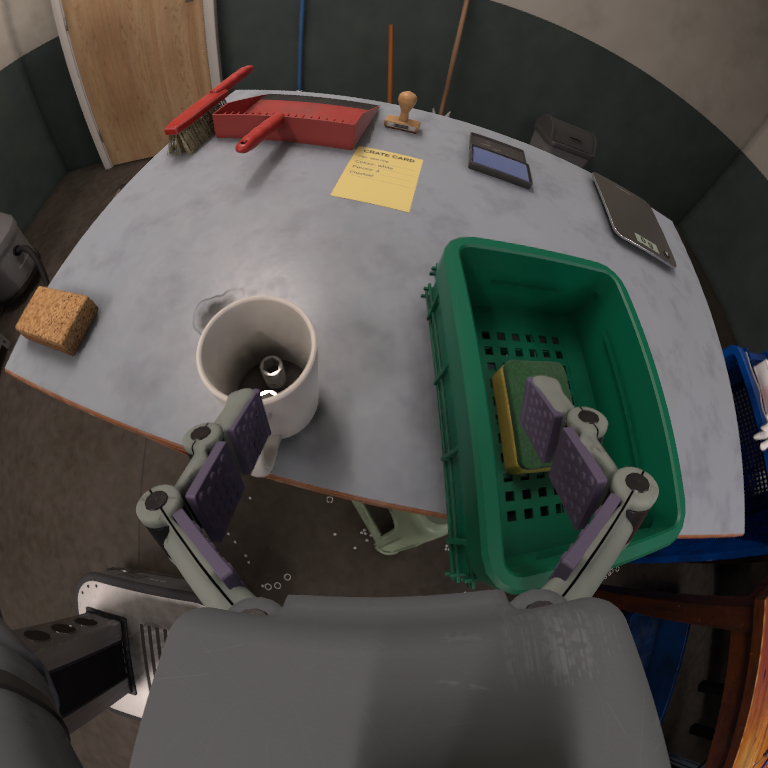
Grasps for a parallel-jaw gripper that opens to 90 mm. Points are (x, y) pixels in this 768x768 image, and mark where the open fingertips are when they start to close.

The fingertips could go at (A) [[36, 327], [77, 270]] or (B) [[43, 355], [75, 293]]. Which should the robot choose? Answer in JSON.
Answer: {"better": "B", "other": "finger_hits_object"}

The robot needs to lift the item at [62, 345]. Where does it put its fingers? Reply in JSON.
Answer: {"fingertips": [[52, 361], [84, 293]]}

